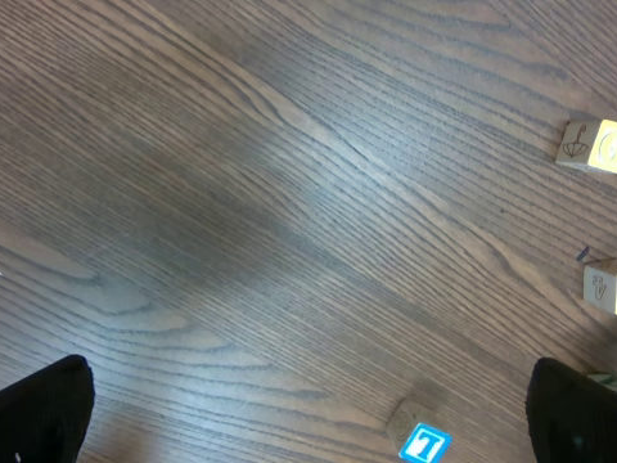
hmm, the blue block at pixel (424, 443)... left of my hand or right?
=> right
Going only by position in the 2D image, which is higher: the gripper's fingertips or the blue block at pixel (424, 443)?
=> the gripper's fingertips
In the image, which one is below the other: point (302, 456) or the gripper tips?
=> point (302, 456)
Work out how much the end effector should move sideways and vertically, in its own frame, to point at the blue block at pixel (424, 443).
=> right by 8.5 cm and down by 19.2 cm
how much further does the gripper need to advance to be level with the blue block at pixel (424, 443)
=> 12.9 cm
